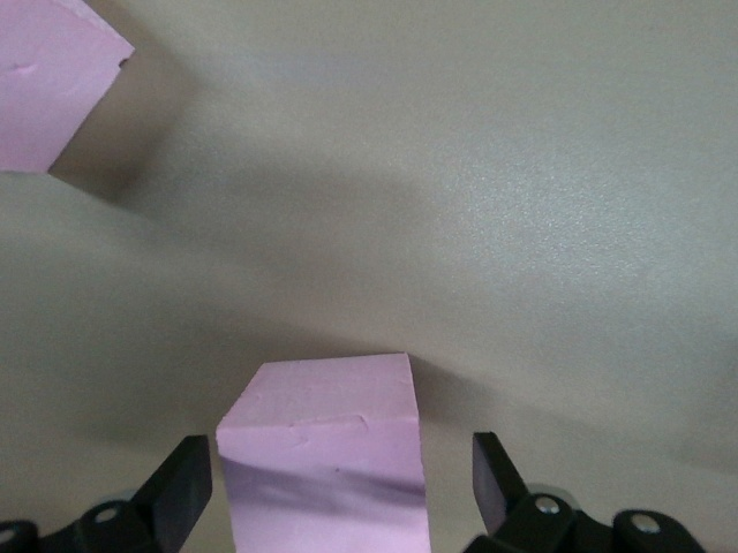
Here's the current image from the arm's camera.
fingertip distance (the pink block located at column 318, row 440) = 3.2 centimetres
